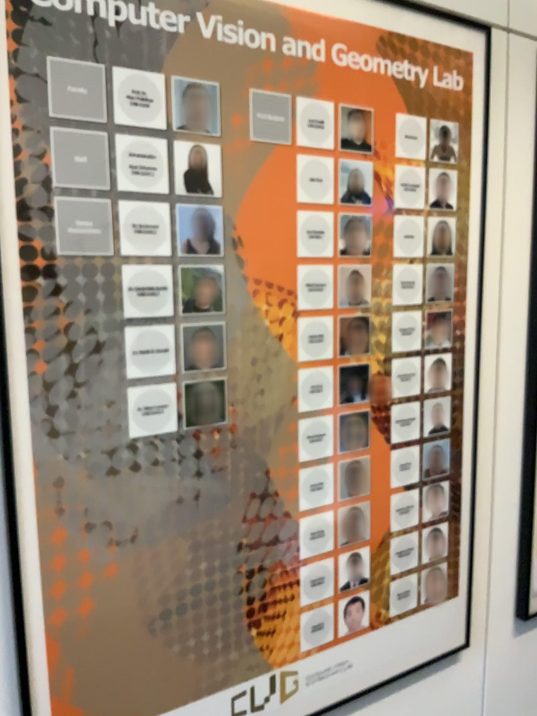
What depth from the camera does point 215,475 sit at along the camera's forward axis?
967 mm

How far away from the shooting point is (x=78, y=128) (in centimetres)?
81

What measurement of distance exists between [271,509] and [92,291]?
0.47 meters

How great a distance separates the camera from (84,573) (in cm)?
87

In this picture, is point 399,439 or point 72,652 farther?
point 399,439

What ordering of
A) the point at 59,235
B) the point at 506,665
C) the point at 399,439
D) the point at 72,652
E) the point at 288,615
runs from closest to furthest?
the point at 59,235 < the point at 72,652 < the point at 288,615 < the point at 399,439 < the point at 506,665

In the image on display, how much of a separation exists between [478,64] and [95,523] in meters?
1.09

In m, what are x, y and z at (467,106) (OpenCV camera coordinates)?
(0.39, -0.47, 1.17)

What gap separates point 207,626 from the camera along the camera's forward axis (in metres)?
0.99

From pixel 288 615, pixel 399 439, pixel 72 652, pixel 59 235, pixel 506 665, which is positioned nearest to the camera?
pixel 59 235

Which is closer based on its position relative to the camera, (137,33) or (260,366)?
(137,33)

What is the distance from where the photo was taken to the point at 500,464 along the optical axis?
1370 millimetres

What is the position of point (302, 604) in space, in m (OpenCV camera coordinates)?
(0.06, 0.46, 1.09)

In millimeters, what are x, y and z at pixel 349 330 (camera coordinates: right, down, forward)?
(146, -36, 1074)

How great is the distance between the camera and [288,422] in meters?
1.03

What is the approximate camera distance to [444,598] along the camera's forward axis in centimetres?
129

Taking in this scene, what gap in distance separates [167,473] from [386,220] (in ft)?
1.92

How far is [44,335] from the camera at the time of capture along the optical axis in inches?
32.0

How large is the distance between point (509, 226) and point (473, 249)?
0.12 meters

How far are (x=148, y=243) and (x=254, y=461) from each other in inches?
15.5

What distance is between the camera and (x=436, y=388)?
121 cm

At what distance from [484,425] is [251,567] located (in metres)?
0.63

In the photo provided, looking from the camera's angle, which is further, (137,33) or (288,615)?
(288,615)
